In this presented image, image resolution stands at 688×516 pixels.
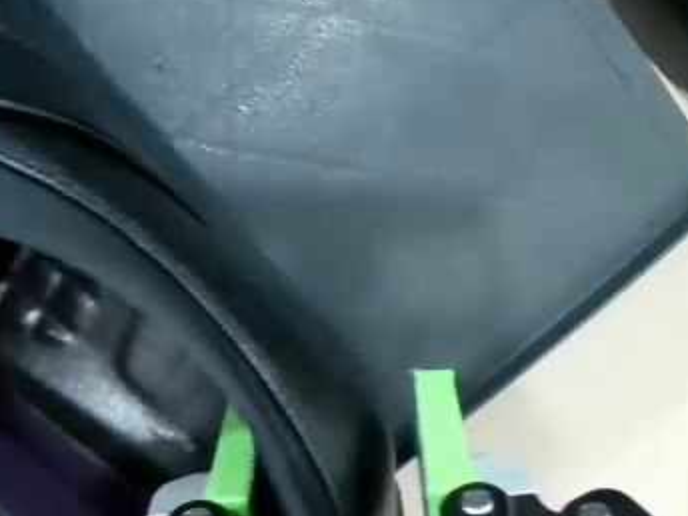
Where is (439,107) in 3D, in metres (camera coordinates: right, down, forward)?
(0.026, -0.040, 0.191)

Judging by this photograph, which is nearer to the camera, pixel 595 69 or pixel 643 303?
pixel 595 69

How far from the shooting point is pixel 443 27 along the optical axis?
0.187 metres

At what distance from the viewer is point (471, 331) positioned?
0.659 ft

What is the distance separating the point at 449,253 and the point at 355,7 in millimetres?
72

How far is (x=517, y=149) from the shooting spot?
0.193 meters

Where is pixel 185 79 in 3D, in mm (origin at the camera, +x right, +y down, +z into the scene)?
(-44, -49, 191)

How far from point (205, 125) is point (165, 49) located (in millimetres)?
24

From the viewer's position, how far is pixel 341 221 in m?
0.196

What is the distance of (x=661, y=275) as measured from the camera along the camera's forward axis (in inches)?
10.03

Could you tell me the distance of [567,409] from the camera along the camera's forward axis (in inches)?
10.22

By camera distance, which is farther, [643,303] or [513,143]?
[643,303]

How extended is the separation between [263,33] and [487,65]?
2.41 inches

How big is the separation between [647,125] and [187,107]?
0.423 ft

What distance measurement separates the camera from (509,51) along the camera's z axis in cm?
18.8

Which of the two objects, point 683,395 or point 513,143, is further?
point 683,395

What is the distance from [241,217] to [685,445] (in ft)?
0.620

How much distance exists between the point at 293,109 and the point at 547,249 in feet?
0.262

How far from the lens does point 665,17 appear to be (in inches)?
9.03

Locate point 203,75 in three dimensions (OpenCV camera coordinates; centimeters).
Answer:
(-3.9, -5.0, 19.1)

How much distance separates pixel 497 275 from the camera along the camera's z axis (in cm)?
19.8
